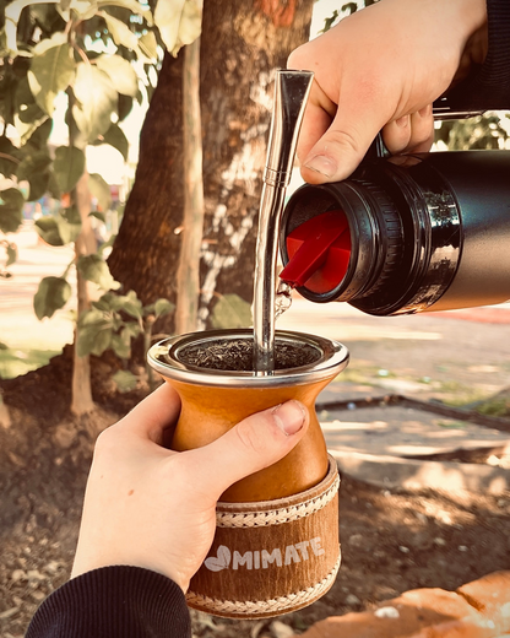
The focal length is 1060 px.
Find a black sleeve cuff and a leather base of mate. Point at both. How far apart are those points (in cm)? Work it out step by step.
Black sleeve cuff: pixel (114, 606), depth ≈ 45.7 cm
Leather base of mate: pixel (271, 555), depth ≈ 47.8 cm
Gap in the image plane ≈ 7.0 cm
Depth gap = 47.8 − 45.7 = 2.1 cm
Distance = √(gap in the image plane² + depth gap²) = √(7.0² + 2.1²) = 7.3 cm
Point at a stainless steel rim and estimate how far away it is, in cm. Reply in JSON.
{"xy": [226, 378], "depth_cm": 45.2}
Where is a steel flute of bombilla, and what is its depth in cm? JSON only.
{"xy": [274, 207], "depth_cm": 47.8}
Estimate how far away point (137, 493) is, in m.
0.48
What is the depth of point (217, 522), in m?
0.48
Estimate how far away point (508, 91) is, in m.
0.57
